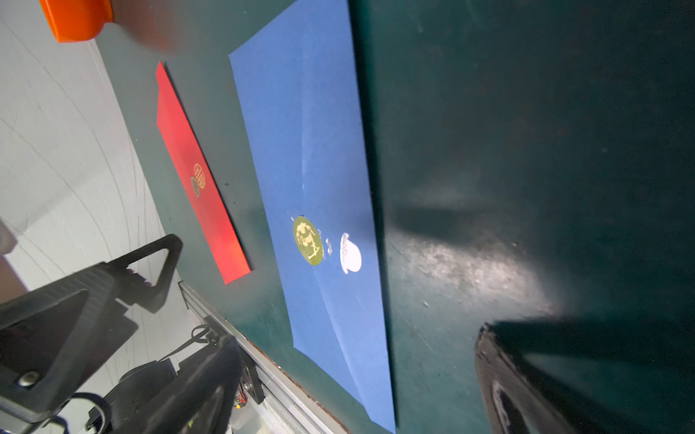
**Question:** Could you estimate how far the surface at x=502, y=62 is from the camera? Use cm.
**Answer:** Approx. 6.8 centimetres.

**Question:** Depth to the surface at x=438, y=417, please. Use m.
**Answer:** Approx. 0.123 metres.

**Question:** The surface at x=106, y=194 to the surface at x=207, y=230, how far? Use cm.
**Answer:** Approx. 39.7 centimetres.

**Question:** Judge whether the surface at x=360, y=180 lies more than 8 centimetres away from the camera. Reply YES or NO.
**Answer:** YES.

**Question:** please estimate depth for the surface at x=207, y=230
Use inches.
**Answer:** Approx. 11.9 inches.

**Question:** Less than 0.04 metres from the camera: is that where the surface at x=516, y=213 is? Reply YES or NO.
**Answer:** NO.

